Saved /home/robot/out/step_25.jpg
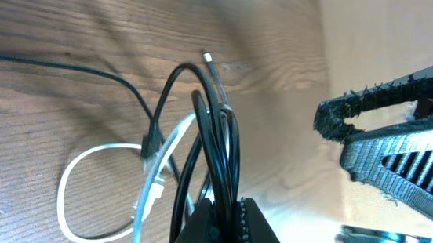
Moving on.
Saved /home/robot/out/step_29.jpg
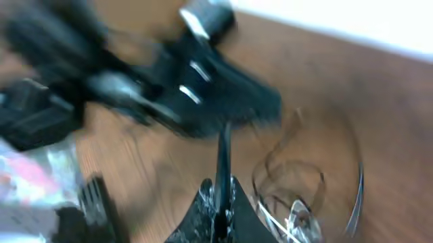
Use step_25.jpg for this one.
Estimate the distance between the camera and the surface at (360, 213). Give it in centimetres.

82.1 centimetres

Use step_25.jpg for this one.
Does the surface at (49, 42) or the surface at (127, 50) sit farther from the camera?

The surface at (127, 50)

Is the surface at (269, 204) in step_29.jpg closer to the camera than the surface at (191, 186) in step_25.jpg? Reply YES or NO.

NO

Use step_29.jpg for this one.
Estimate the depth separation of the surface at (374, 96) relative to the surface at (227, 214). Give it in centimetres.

36.2 centimetres

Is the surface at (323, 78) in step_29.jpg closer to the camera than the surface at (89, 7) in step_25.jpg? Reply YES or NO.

NO

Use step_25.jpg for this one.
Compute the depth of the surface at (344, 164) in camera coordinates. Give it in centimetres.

10.2 centimetres

